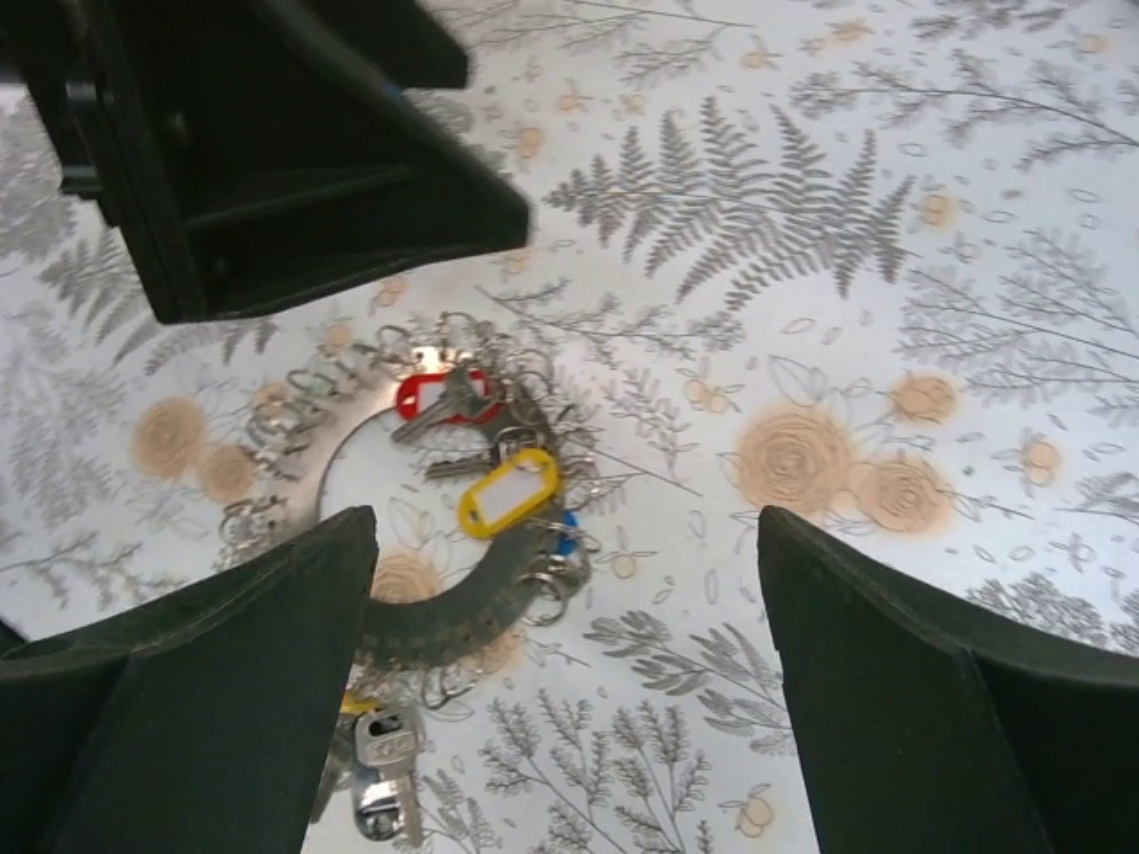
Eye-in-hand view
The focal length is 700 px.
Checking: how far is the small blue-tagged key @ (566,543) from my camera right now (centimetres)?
Maybe 28.4 centimetres.
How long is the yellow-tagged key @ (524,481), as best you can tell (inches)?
1.9 inches.
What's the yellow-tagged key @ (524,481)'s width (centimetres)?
2.3 centimetres, roughly.
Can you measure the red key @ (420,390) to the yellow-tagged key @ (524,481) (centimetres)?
Looks like 6.5 centimetres.
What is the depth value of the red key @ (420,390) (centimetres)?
About 31.3 centimetres from the camera.
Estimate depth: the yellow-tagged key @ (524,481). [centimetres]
The camera is 29.1 centimetres from the yellow-tagged key @ (524,481).
